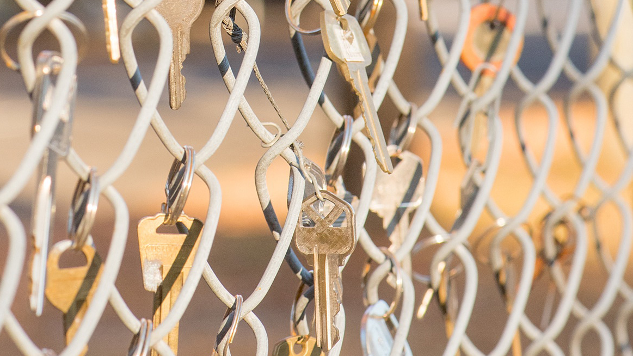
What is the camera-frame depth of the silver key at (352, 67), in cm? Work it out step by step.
Edges: (324, 11), (392, 170)
True size across the line of sight ≈ 6.3 cm
Size in pixels = sqrt((392 - 324)^2 + (170 - 11)^2) = 173 px
Focal length ≈ 2760 px
Distance from the camera = focal length * true size / size in pixels = 2760 * 6.3 / 173 = 100.5 cm
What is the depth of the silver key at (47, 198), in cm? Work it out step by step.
Edges: (46, 50), (41, 313)
True size across the line of sight ≈ 8.9 cm
Size in pixels = sqrt((46 - 41)^2 + (313 - 50)^2) = 263 px
Distance from the camera = focal length * true size / size in pixels = 2760 * 8.9 / 263 = 93.4 cm
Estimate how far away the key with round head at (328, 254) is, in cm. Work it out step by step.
Edges: (344, 199), (316, 341)
True size across the line of sight ≈ 5.2 cm
Size in pixels = sqrt((344 - 316)^2 + (341 - 199)^2) = 145 px
Distance from the camera = focal length * true size / size in pixels = 2760 * 5.2 / 145 = 99.0 cm
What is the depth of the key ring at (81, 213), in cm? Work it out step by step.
Edges: (92, 168), (74, 248)
True size across the line of sight ≈ 2.8 cm
Size in pixels = sqrt((92 - 74)^2 + (248 - 168)^2) = 82 px
Distance from the camera = focal length * true size / size in pixels = 2760 * 2.8 / 82 = 94.2 cm
